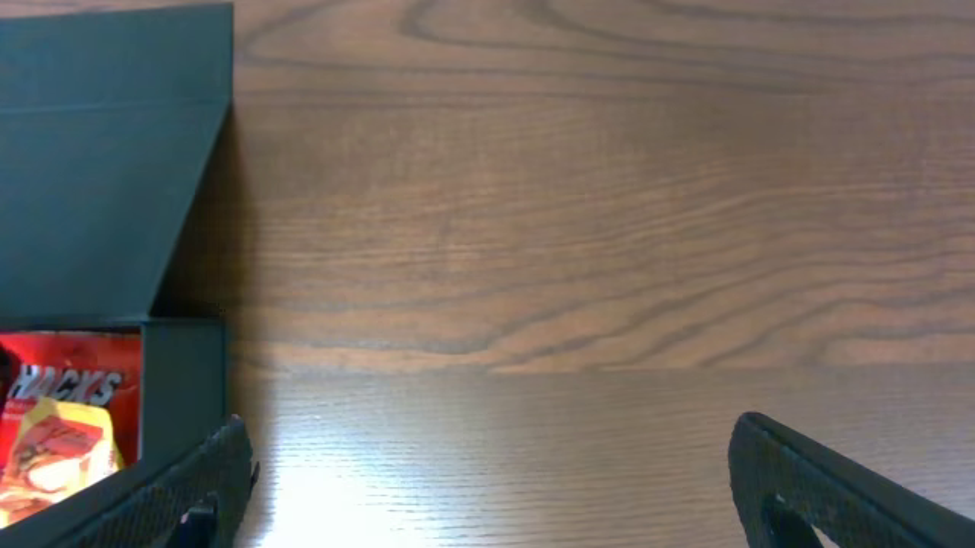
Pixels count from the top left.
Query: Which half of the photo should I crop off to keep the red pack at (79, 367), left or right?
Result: Right.
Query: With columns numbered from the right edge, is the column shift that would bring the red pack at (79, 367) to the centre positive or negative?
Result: Negative.
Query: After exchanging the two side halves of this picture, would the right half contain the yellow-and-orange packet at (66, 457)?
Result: Yes.
